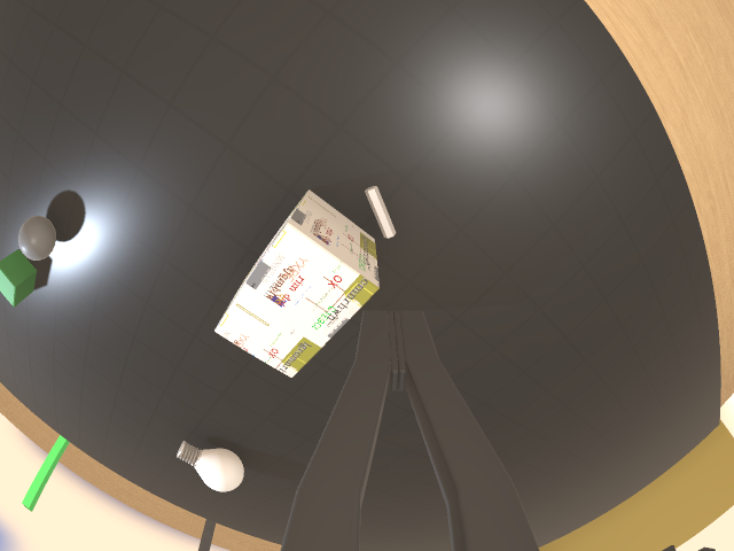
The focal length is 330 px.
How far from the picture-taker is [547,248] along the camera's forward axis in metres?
0.24

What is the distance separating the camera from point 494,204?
0.23 meters

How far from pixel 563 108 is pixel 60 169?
420 mm

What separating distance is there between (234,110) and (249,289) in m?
0.12

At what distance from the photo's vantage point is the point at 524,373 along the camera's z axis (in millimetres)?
310

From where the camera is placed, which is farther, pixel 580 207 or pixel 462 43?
pixel 580 207

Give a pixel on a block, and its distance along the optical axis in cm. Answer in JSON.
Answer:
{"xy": [16, 277], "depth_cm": 21.4}

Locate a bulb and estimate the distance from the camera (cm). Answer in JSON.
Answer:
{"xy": [215, 466], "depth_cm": 32.6}

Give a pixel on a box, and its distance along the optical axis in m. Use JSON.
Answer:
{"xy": [303, 287], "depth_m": 0.174}

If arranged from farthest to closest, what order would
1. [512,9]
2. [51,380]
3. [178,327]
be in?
1. [51,380]
2. [178,327]
3. [512,9]

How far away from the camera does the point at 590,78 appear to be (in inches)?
7.01

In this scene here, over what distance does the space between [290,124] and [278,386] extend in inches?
9.41

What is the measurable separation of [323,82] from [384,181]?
0.08 metres

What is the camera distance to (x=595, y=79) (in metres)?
0.18

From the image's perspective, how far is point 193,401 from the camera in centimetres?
32.5

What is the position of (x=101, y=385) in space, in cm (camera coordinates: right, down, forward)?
(-35.0, 14.4, 32.3)

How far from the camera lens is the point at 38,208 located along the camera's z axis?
21.1 centimetres

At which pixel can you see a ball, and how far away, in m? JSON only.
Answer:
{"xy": [37, 238], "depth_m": 0.192}

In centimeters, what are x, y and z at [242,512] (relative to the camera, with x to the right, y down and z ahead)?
(-23.4, 44.6, 48.5)

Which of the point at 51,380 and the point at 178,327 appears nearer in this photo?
the point at 178,327

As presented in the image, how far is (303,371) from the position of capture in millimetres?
299
